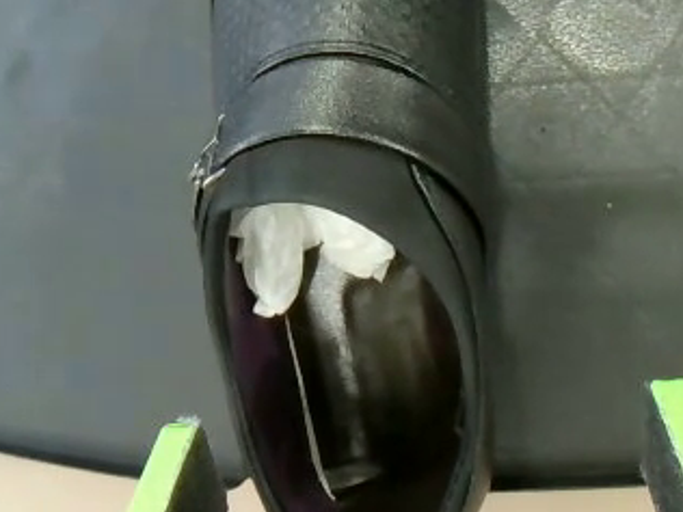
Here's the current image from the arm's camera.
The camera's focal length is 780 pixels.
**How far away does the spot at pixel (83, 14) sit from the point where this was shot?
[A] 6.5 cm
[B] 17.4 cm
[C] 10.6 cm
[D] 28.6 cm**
D

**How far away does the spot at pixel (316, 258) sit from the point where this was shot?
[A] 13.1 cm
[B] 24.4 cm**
B

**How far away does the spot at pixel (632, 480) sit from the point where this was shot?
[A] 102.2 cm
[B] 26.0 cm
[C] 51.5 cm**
B

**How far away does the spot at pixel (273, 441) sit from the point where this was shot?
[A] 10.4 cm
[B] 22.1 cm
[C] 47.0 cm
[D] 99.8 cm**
B

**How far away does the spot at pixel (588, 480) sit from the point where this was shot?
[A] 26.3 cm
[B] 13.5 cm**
A

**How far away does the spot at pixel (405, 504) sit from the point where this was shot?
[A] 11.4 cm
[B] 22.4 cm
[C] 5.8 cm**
B

